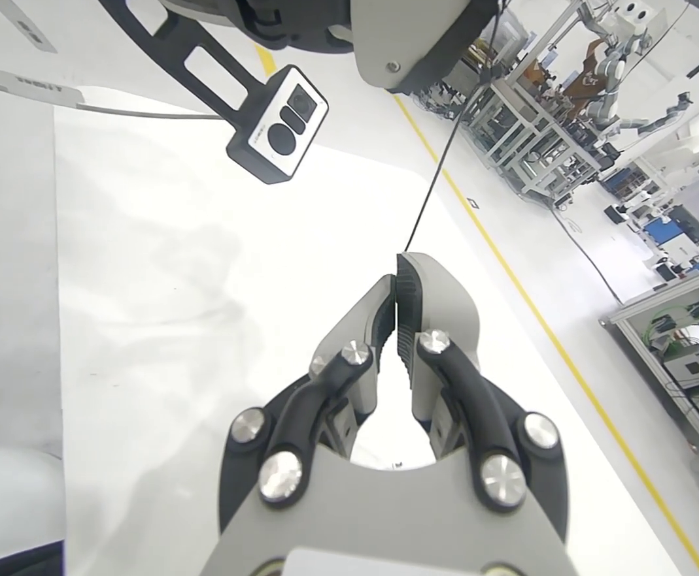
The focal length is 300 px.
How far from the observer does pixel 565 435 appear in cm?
42.2

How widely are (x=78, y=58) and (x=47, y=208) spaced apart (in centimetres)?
155.9

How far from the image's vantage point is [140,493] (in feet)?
0.677

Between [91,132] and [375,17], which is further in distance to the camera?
[91,132]

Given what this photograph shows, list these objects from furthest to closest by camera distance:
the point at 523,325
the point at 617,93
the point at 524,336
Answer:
the point at 617,93
the point at 523,325
the point at 524,336

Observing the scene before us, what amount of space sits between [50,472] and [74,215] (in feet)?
0.608

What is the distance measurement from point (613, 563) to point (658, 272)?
20.582 feet

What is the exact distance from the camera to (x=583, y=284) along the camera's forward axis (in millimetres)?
2810

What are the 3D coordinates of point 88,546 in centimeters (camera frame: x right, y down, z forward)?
(-13.6, 13.8, 18.7)

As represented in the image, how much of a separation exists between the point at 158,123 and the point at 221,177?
0.089 meters

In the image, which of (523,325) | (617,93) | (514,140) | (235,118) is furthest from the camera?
(514,140)

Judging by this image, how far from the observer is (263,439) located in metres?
0.073

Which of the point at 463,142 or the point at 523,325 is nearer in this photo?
the point at 523,325

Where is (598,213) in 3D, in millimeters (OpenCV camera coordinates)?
(4529, -1349, 4563)

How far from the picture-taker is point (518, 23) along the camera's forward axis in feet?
10.009

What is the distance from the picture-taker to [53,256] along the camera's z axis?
9.85 inches

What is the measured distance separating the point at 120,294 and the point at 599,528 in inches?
23.64

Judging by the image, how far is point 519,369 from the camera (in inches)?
17.71

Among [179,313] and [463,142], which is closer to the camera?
[179,313]

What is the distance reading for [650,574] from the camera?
1.158ft

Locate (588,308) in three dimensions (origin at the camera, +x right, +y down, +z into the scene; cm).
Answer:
(232.9, 20.1, 251.3)

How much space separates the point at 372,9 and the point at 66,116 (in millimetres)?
359

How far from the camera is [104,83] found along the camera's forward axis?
4.211 ft
